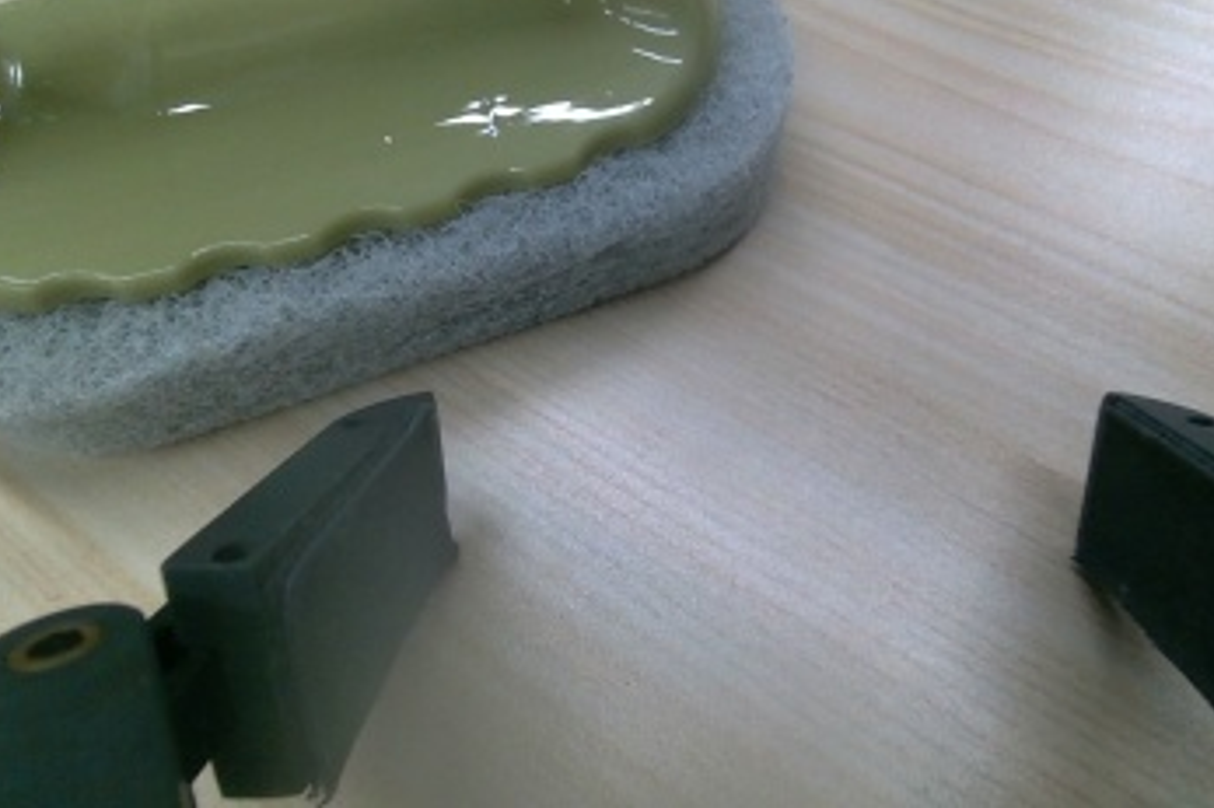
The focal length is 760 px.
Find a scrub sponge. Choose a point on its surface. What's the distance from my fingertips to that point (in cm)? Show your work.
Where the fingertips would meet: at (755, 432), depth: about 11.2 cm
Scrub sponge: at (106, 376), depth: about 9.0 cm
Forward = object depth - fingertip depth = 9.0 - 11.2 = -2.2 cm
Right of the fingertips: about -7.9 cm
Down from the fingertips: about -0.8 cm
Straight-line distance = sqrt(forward^2 + right^2 + down^2) = sqrt((-2.2)^2 + (-7.9)^2 + (-0.8)^2) = 8.2 cm
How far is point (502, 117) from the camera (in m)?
0.103
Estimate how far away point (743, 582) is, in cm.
9.9
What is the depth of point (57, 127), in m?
0.100
